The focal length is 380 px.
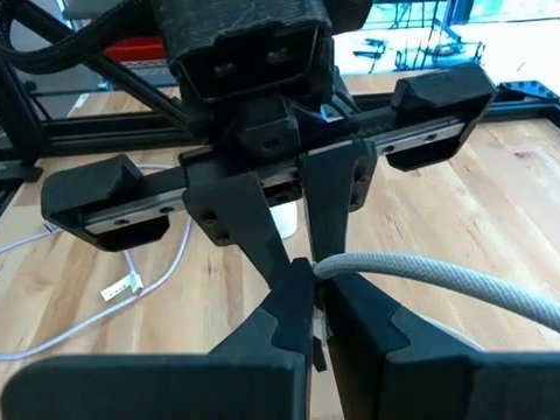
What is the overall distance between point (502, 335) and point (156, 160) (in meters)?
0.425

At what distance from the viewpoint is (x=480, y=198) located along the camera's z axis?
419mm

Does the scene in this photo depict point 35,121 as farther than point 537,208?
Yes

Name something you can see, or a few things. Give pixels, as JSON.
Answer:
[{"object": "grey braided cable", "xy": [463, 279]}]

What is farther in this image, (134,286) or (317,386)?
(134,286)

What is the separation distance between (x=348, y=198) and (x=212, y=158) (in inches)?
2.20

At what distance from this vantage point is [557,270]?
0.343 m

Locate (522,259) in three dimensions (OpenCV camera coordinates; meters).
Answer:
(0.229, 0.047, 0.354)

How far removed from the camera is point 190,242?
389mm

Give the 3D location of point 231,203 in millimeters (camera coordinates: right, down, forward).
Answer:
(-18, -2, 139)

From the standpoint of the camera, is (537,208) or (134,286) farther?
(537,208)

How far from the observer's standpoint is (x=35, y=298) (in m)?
0.345

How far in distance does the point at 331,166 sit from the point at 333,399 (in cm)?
20.1

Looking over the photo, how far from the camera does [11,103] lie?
45.7 cm

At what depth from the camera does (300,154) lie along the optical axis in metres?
0.141

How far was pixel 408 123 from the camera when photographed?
0.510ft

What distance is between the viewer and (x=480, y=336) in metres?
0.300

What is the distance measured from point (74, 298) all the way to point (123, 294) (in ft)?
0.148
